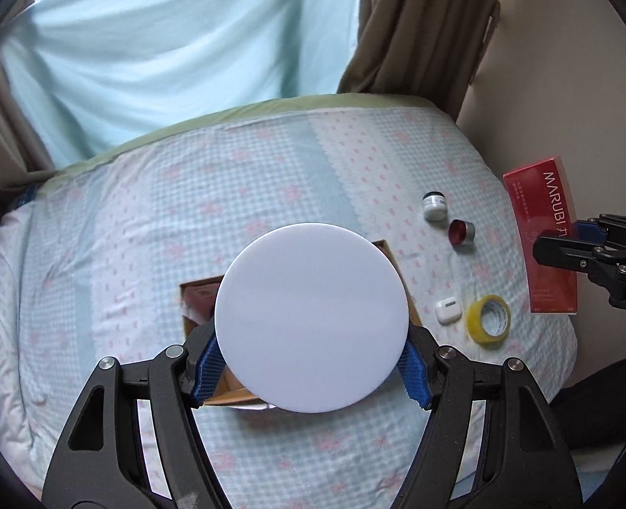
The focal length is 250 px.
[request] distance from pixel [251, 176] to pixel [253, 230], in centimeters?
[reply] 14.0 centimeters.
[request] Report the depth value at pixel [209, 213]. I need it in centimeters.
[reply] 48.3 centimeters.
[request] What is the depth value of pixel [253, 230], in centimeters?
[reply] 47.4 centimeters.
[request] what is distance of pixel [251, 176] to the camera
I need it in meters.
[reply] 0.527 meters.
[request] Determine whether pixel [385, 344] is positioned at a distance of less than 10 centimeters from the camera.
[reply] Yep.
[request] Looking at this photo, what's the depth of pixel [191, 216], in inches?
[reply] 18.8 inches.
